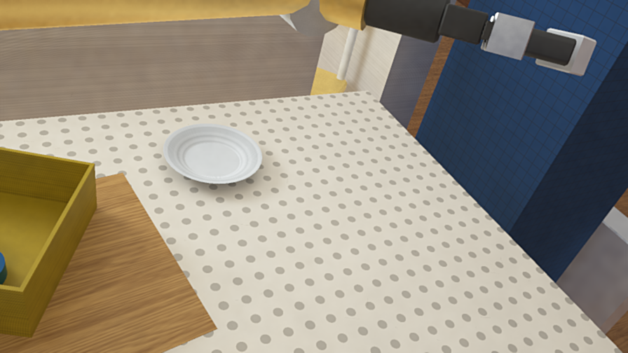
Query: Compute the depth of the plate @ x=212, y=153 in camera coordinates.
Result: 840 mm
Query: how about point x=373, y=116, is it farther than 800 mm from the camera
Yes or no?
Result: yes
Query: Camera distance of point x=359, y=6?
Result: 489 mm
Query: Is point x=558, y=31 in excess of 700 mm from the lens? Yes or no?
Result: no
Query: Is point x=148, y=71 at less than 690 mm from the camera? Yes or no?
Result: no
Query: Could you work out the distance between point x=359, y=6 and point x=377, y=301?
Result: 373 mm
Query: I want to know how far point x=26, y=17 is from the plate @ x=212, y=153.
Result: 609 mm
